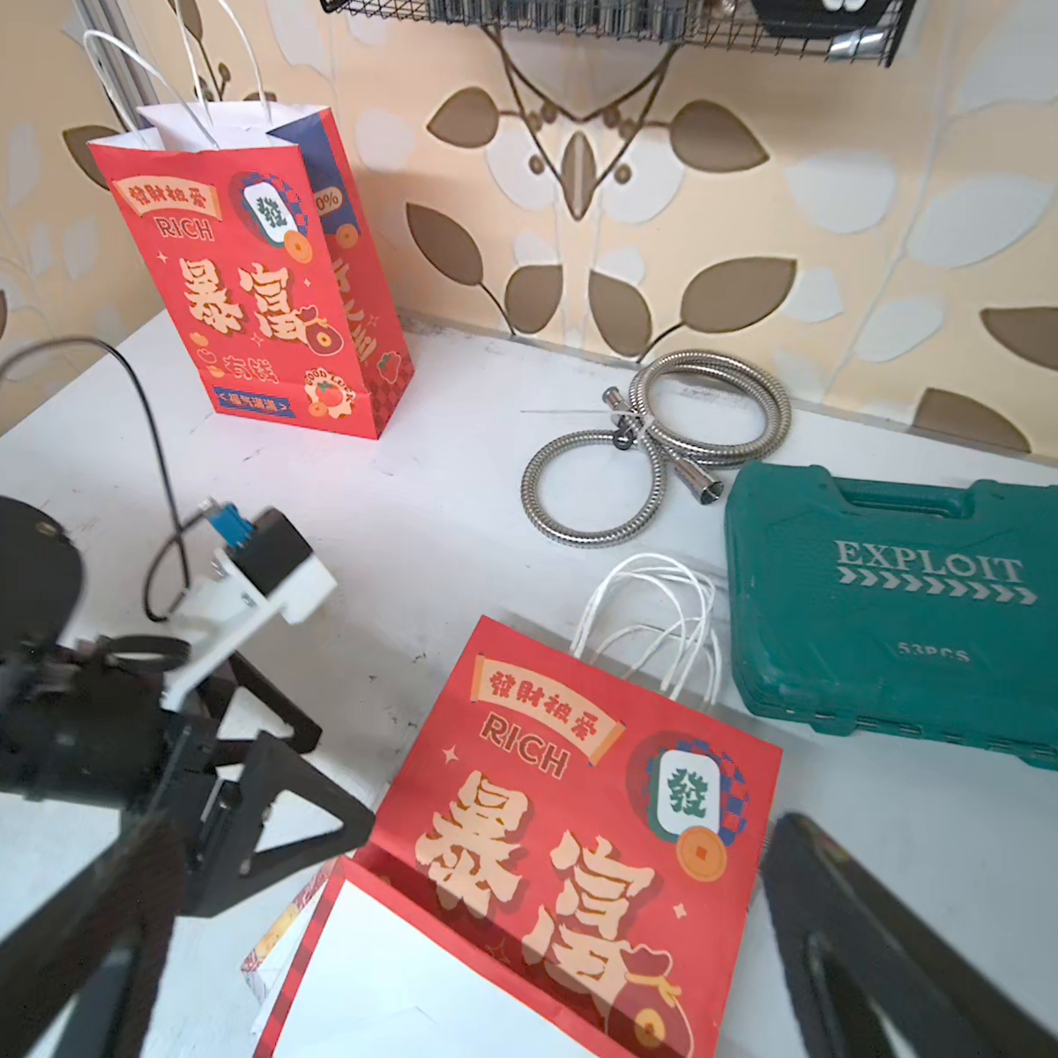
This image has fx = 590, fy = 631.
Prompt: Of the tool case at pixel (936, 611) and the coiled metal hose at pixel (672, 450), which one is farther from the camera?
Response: the coiled metal hose

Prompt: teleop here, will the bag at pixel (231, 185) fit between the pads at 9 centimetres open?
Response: no

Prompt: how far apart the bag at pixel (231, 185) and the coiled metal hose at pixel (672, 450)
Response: roughly 42.8 centimetres

